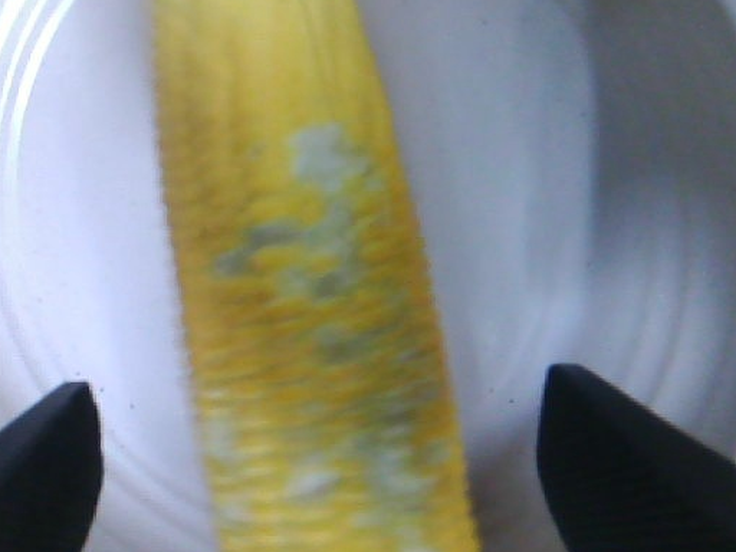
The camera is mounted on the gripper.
what is distance of the blurred cob at pixel 308,214 to the camera
A rough figure will do.
Answer: 107 millimetres.
What distance separates the surface at 217,404 from the camera? A rough figure will do.
Answer: 114 millimetres.
The blurred cob at pixel 308,214 to the surface at 347,453, how far? A rough figure will do.
Answer: 37 millimetres.
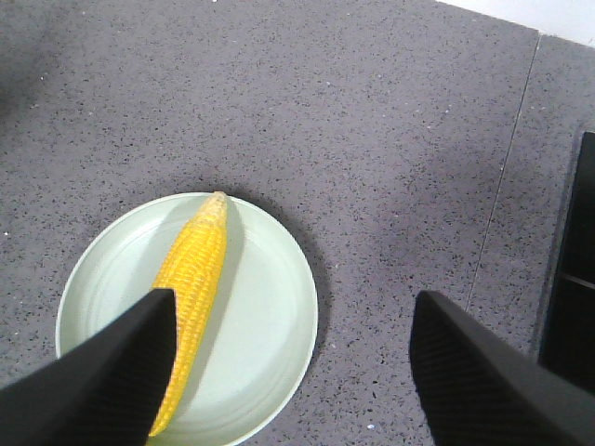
what is distance of the dark panel at pixel 572,269 to the camera
A rough figure will do.
Answer: 381 millimetres.
What distance separates the green plate at pixel 271,308 from the camera? A rough figure will do.
Answer: 365 millimetres.
The green plate at pixel 271,308 to the dark panel at pixel 572,269, how far? A rough figure will do.
Answer: 250 millimetres.
